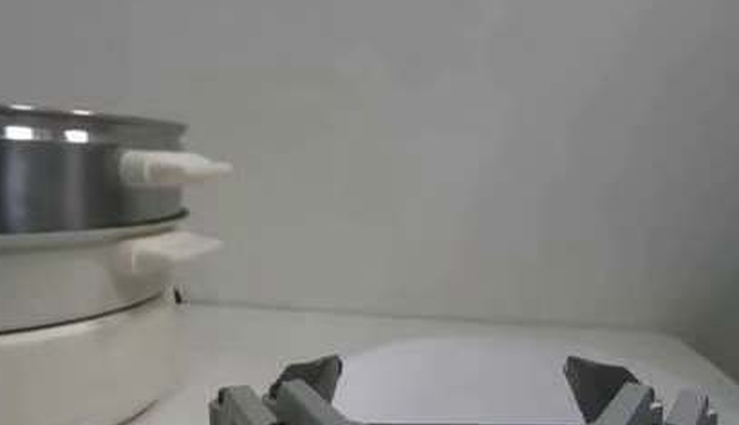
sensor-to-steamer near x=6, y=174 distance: 36.6 centimetres.
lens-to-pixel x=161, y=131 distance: 45.2 centimetres.
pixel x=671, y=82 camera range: 70.5 centimetres.
